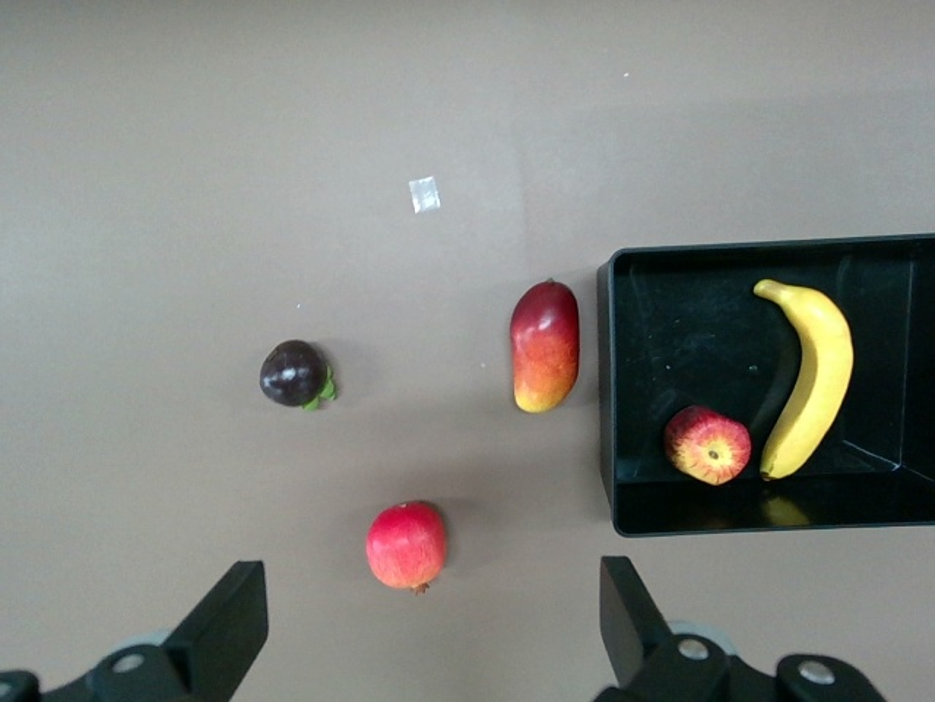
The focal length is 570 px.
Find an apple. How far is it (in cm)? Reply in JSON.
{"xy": [706, 445], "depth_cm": 50.8}
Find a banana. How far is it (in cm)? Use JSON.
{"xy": [813, 405], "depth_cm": 51.5}
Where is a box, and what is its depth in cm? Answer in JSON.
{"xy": [690, 337], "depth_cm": 55.2}
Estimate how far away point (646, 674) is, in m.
0.098
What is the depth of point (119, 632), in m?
0.613
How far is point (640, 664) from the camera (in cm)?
11.2
